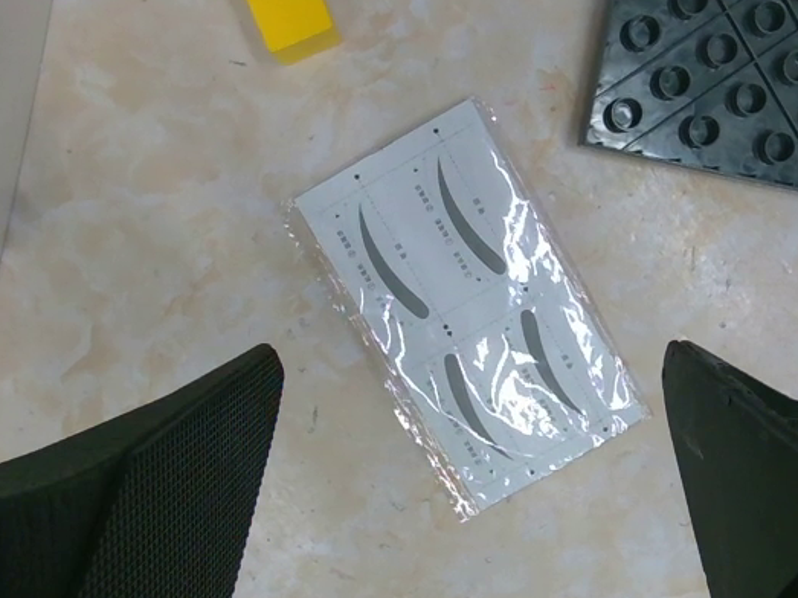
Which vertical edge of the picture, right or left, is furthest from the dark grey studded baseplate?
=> left
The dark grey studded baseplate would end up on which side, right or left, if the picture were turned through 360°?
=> right
